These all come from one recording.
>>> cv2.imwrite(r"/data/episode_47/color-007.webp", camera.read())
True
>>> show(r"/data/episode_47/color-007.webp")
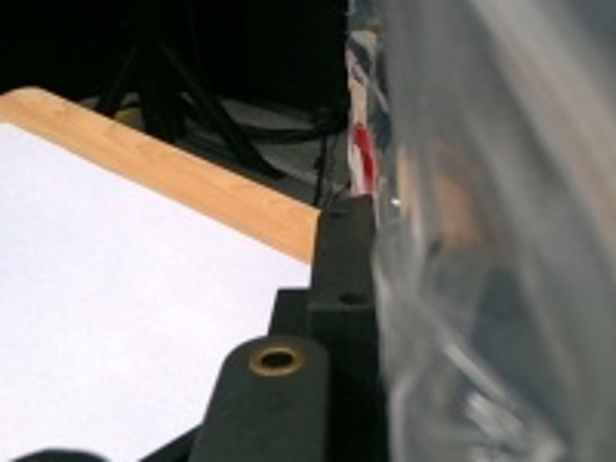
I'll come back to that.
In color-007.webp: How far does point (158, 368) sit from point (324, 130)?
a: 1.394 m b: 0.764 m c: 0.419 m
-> a
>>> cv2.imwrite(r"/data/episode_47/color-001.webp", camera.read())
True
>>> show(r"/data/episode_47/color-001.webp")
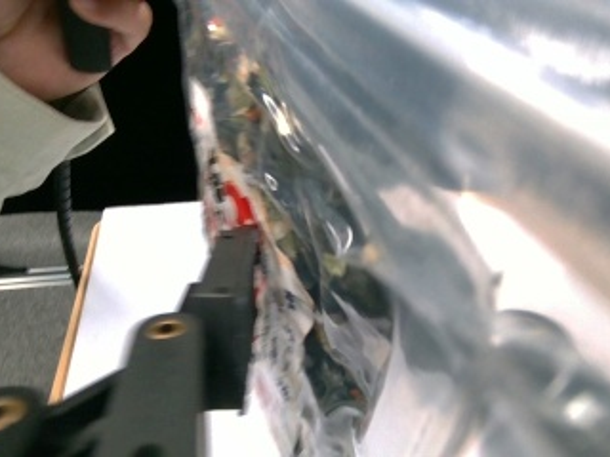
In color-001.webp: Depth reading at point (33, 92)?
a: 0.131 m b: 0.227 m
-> b
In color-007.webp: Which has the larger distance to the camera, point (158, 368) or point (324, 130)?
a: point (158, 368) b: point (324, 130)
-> b
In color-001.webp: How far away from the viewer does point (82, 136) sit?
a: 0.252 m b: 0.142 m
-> a
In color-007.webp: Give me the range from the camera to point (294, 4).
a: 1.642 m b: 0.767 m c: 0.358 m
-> a
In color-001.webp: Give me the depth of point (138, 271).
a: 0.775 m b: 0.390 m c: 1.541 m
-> b
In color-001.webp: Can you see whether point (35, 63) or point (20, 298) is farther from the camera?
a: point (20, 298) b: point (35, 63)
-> a
